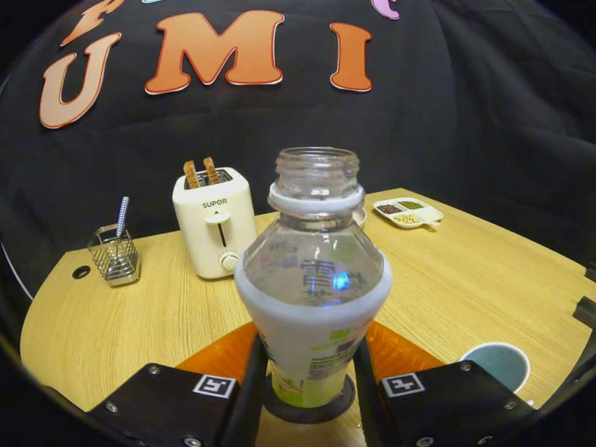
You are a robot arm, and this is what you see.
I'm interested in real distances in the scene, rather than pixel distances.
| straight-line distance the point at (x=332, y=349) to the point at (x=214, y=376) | 5.0 cm. |
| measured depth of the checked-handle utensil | 39.2 cm. |
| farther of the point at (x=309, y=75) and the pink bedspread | Not visible. |
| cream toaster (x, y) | (x=215, y=223) |
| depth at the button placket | Can't see any button placket. |
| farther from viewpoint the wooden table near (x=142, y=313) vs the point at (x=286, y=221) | The wooden table near (x=142, y=313). |
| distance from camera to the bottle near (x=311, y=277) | 7.7 cm. |
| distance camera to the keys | Not found. |
